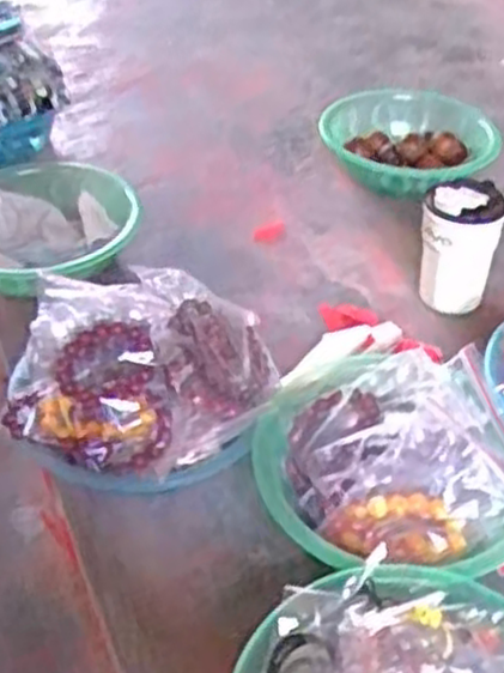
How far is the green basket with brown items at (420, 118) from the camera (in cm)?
126.4
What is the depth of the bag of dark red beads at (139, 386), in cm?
80.2
